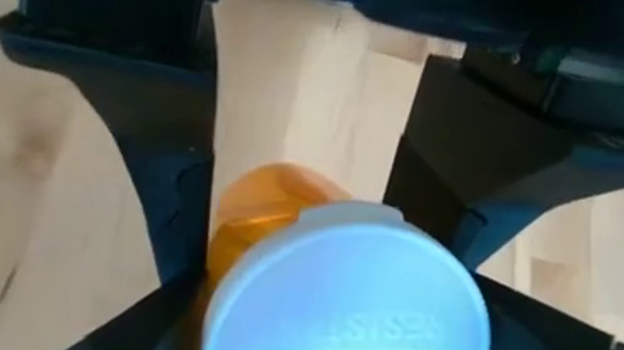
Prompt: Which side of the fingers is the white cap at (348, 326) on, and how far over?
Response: Roughly 0.2 centimetres to the right.

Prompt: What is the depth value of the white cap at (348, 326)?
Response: I'd say 8.7 centimetres.

